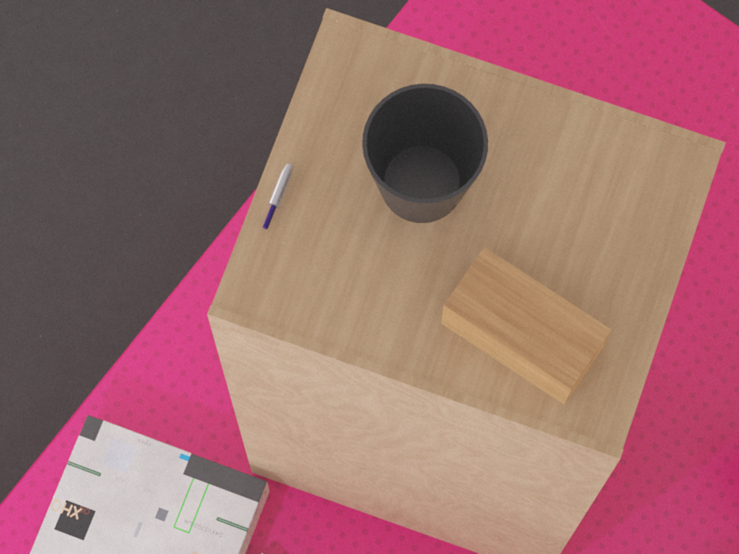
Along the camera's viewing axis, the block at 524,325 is 1.49 m out.
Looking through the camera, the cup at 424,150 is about 1.58 m away.
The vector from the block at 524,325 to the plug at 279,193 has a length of 0.21 m.
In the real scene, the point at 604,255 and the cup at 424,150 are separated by 0.15 m, point to point.
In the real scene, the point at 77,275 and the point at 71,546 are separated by 0.87 m, point to point.
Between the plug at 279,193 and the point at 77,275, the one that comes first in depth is the plug at 279,193.
